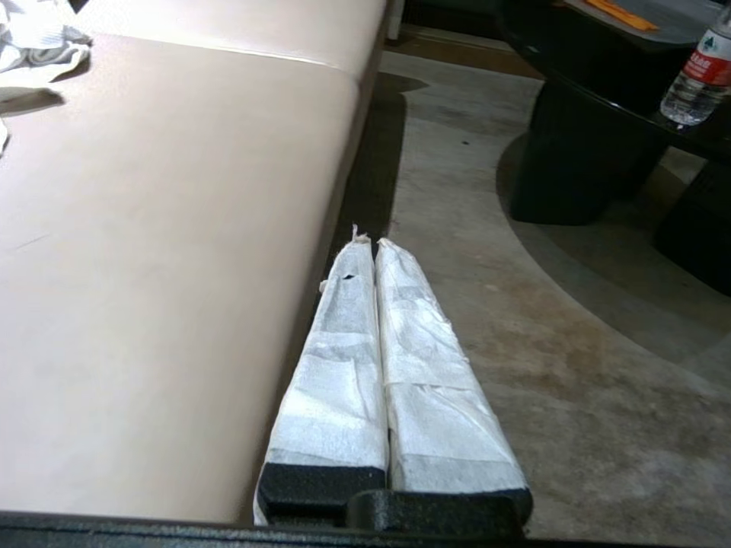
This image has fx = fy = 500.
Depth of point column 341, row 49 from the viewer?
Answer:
81.0 cm
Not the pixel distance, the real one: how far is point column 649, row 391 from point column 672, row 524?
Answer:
24.7 cm
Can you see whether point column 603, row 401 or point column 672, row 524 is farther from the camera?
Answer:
point column 603, row 401
